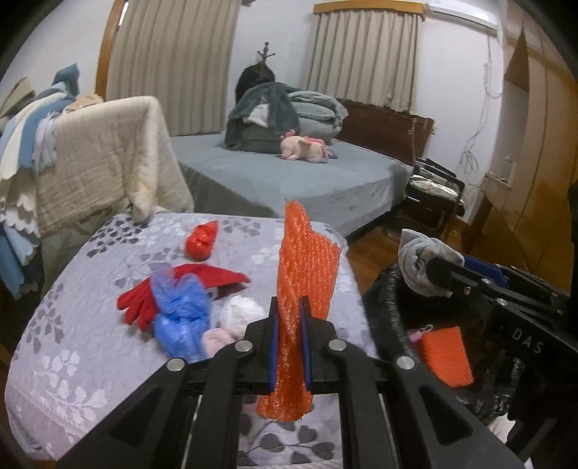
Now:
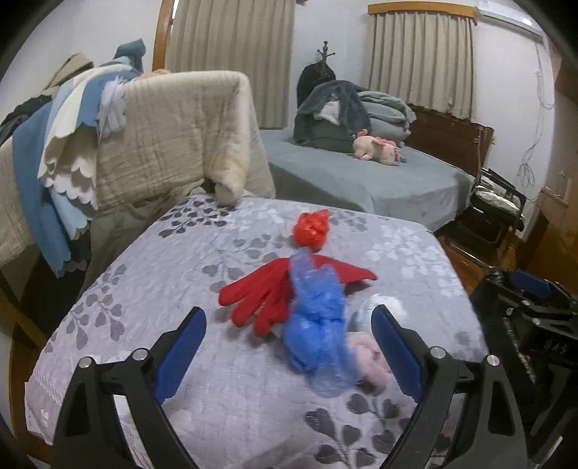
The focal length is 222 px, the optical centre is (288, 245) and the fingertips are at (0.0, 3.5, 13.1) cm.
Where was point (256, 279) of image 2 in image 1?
[140, 289]
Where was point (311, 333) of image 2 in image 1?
[170, 328]
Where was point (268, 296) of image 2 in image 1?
[144, 302]
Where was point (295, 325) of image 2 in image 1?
[158, 322]
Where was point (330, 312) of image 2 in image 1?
[186, 312]
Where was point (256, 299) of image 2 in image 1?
[137, 305]
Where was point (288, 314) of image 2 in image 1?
[155, 314]
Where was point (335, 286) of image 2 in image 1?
[197, 291]
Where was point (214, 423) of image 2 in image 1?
[118, 397]
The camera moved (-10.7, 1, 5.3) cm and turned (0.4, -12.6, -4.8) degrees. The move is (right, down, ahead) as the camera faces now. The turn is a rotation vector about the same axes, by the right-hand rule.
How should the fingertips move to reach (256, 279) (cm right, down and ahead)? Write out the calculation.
Same point in image 1: (140, 289)
Lens distortion: too large to triangulate
Depth ≈ 22.1 cm
Right of the camera = (x − centre x) × depth ÷ focal length = (256 − 288) × 22.1 ÷ 222 = -3.2 cm
Down from the camera = (y − centre y) × depth ÷ focal length = (279 − 245) × 22.1 ÷ 222 = 3.4 cm
From the fingertips = (right, down, depth) − fingertips = (-3.2, 3.4, 22.1) − (0.0, 3.5, 13.1) = (-3.2, -0.1, 9.0) cm
If I closed now, would that point be between the fingertips? no
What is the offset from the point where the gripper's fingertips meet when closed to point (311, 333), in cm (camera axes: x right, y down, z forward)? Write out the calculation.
Same point in image 1: (170, 328)
Lens distortion: too large to triangulate
Depth ≈ 17.4 cm
Right of the camera ≈ 2.0 cm
Down from the camera ≈ 7.3 cm
From the fingertips = (right, down, depth) − fingertips = (2.0, 7.3, 17.4) − (0.0, 3.5, 13.1) = (2.0, 3.8, 4.3) cm
If I closed now, would that point be between the fingertips? no
